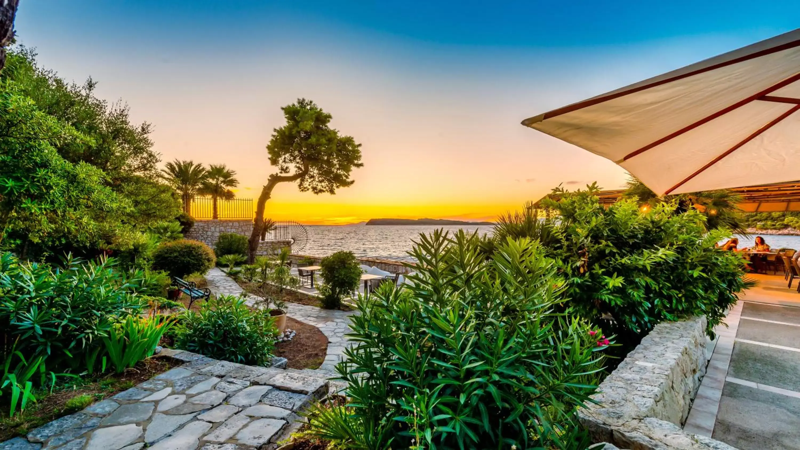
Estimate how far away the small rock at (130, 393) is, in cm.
261.5
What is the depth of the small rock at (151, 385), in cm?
277.5
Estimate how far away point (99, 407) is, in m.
2.404
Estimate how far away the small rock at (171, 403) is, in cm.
252.3
